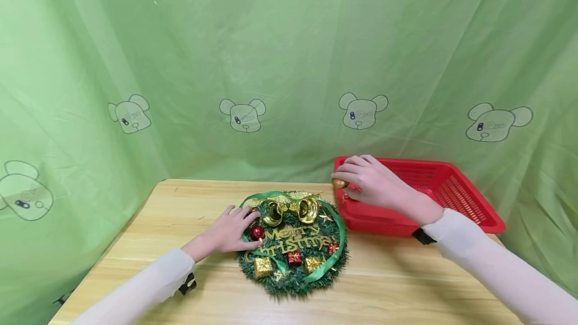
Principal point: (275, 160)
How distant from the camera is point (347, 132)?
634 millimetres

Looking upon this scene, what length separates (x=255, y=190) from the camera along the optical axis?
0.74 meters

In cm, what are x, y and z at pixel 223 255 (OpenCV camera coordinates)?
(-12.9, 26.2, 54.3)

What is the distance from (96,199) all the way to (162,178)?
0.834 ft

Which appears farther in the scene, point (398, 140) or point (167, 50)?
point (398, 140)

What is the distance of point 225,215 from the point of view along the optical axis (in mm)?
533

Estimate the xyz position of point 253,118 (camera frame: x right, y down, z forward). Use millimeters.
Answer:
(-61, -132, 602)

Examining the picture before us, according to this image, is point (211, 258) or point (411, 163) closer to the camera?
point (211, 258)

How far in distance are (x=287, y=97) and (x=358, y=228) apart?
1.396 ft

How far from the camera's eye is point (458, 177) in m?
0.61

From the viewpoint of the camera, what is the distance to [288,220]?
0.61 m

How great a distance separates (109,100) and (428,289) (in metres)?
0.86

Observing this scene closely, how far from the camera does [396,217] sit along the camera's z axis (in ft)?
1.79

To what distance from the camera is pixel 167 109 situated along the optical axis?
1.922 feet

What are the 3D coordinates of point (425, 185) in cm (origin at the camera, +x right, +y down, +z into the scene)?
(48.1, 8.7, 70.0)

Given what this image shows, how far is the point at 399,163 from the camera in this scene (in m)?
0.68

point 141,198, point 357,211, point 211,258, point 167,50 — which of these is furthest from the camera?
point 141,198

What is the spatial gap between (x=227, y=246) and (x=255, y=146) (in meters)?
0.33

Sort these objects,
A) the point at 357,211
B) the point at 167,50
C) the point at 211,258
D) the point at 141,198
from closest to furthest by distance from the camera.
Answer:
1. the point at 167,50
2. the point at 211,258
3. the point at 357,211
4. the point at 141,198

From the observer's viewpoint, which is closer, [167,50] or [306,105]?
[167,50]

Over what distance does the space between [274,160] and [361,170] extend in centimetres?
35.4

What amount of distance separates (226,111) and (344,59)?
324 mm

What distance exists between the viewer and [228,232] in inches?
19.69
